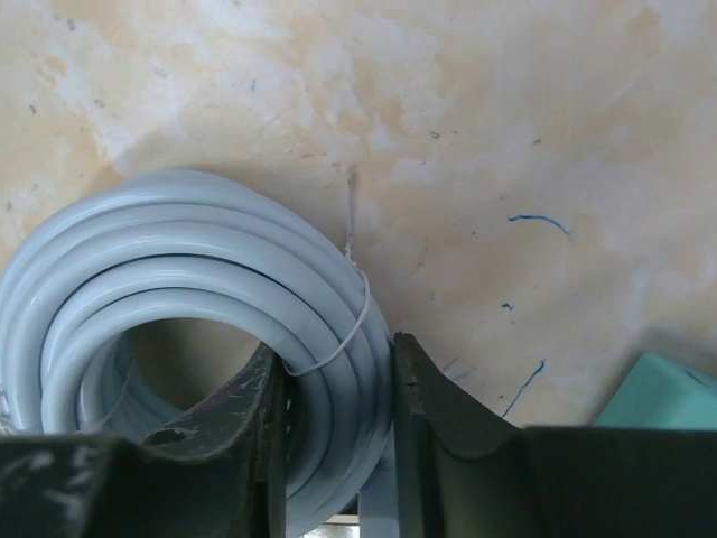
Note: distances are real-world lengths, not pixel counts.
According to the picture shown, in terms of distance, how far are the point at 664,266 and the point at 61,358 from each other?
16.7 cm

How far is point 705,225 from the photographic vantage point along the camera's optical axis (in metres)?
0.138

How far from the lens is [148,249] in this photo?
115mm

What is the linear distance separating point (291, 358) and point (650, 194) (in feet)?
0.363

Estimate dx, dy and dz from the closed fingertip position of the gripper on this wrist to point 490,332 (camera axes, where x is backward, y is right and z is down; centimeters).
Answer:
(-0.4, 4.4, -0.1)

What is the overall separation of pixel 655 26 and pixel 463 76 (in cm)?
5.1

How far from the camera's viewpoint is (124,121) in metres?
0.145

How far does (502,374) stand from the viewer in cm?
15.6

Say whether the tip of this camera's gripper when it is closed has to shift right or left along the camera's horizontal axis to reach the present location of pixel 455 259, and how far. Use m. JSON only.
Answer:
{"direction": "right", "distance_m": 0.032}

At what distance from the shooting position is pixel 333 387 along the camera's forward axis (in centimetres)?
12.0

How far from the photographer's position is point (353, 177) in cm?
14.4

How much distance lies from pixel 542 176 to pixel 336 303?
0.232 ft

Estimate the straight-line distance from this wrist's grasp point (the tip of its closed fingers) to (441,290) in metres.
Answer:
0.032

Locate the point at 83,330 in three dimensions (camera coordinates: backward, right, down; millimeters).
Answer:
(-116, -66, 15)

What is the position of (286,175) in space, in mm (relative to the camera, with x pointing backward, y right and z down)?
(-145, -22, -28)

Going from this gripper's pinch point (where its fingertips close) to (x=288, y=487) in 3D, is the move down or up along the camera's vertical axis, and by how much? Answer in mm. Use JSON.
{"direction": "down", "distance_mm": 22}

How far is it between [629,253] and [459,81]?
0.071 meters

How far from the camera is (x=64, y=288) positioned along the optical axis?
11.8cm

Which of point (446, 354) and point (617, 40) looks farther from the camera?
point (446, 354)

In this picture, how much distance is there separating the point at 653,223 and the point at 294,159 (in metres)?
0.107

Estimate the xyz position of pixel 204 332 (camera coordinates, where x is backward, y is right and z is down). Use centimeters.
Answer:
(-16.1, -5.1, 2.1)

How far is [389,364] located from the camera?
0.129m

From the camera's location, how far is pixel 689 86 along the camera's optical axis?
12.9cm

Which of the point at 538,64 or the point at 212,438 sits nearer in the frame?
the point at 212,438

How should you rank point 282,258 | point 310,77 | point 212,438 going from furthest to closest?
point 310,77 → point 282,258 → point 212,438

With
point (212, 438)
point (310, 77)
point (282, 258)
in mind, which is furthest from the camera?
point (310, 77)
